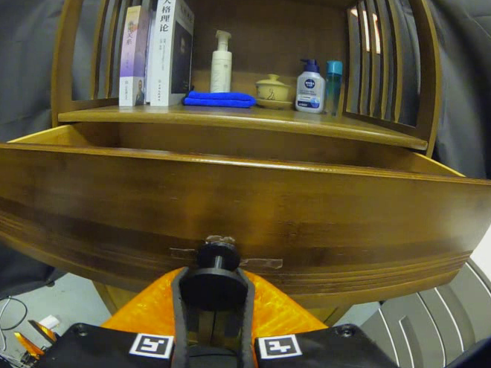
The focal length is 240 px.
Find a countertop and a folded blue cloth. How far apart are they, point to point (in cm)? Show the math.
Countertop: at (376, 131), depth ≈ 27.2 cm
Folded blue cloth: at (219, 99), depth ≈ 44.5 cm
Gap in the image plane ≈ 23.3 cm
Depth gap = 44.5 − 27.2 = 17.3 cm
Straight-line distance = √(gap in the image plane² + depth gap²) = √(23.3² + 17.3²) = 29.0 cm
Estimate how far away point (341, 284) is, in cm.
15.4
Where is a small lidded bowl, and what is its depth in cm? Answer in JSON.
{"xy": [273, 90], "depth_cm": 46.5}
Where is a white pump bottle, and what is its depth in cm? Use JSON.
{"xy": [222, 64], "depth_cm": 47.0}
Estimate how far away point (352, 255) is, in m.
0.14
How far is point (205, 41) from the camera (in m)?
0.54
